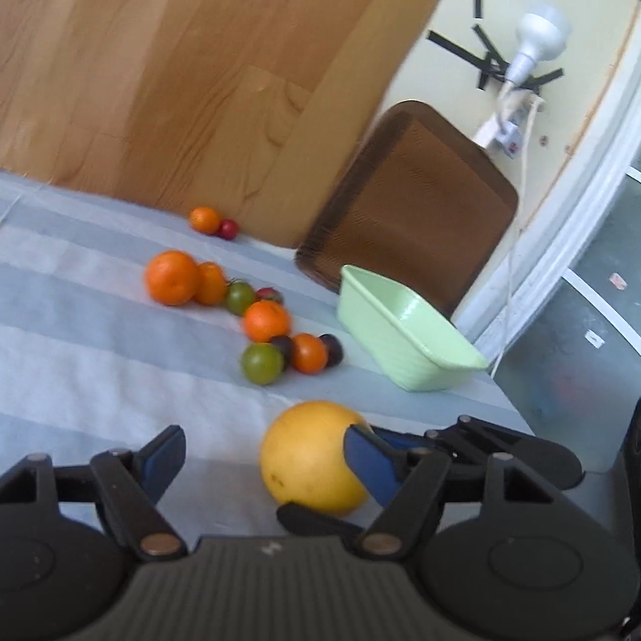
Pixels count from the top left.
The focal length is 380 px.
1. Dragging both straight at the camera, does the orange fruit at (170, 275) reach it before the red fruit at (229, 230)?
Options: no | yes
yes
2. Suppose the orange fruit at (170, 275) and the red fruit at (229, 230) were shifted, keeping their distances from the camera, so it looked straight through both. Which would be at the back, the orange fruit at (170, 275) or the red fruit at (229, 230)?
Options: the red fruit | the orange fruit
the red fruit
